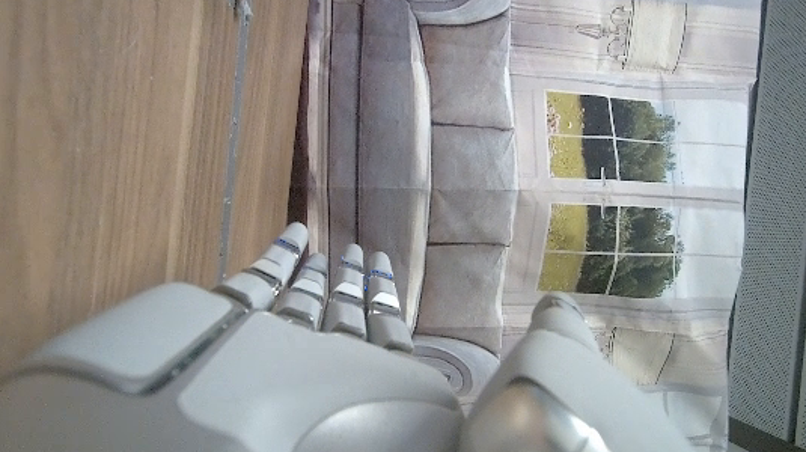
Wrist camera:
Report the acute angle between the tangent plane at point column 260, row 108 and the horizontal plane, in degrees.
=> roughly 0°
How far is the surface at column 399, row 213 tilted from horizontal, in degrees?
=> roughly 85°
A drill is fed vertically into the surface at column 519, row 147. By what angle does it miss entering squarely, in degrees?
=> roughly 90°
